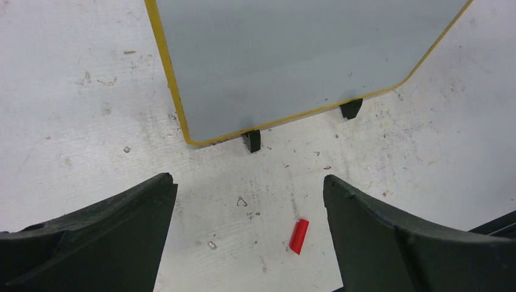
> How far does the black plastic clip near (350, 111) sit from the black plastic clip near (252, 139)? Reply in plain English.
Between the black plastic clip near (252, 139) and the black plastic clip near (350, 111), the distance is 5.4 inches.
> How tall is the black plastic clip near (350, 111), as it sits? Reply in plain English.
The black plastic clip near (350, 111) stands 1.3 inches high.
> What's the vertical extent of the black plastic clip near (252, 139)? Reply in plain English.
In this pose, the height of the black plastic clip near (252, 139) is 1.1 inches.
